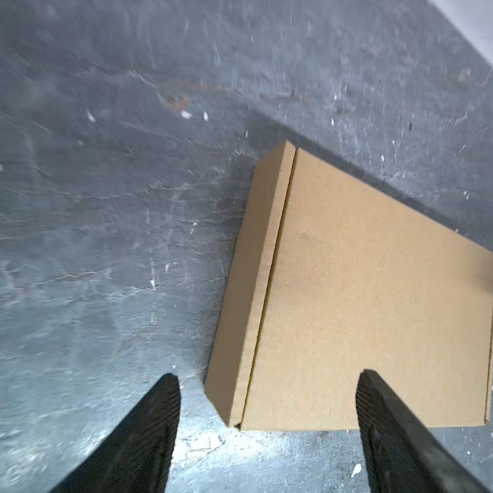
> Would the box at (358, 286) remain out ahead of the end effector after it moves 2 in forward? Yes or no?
Yes
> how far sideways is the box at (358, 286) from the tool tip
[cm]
Right by 6.4 cm
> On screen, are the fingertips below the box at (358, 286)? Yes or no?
Yes
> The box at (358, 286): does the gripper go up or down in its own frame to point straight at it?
Down
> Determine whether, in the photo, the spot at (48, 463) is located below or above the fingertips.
Below
